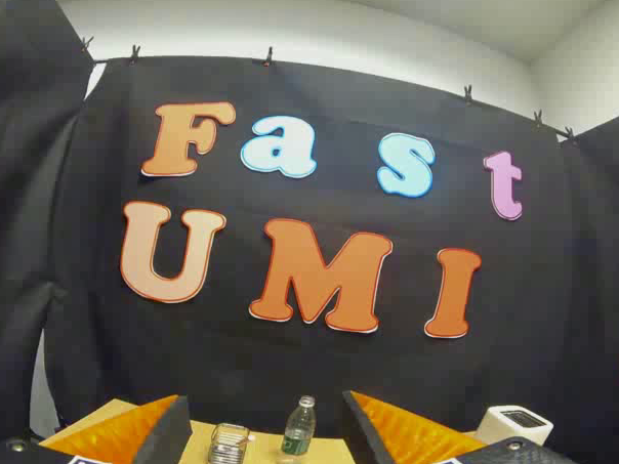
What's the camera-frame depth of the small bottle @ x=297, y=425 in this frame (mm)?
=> About 585 mm from the camera.
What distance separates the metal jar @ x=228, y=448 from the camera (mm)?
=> Roughly 529 mm from the viewpoint.
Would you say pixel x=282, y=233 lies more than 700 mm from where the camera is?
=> yes
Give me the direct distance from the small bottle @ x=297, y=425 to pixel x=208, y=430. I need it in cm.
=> Around 28.2 cm.
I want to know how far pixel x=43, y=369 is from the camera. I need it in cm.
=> It's about 65.3 cm away.
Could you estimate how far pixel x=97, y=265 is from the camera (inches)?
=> 33.4 in.
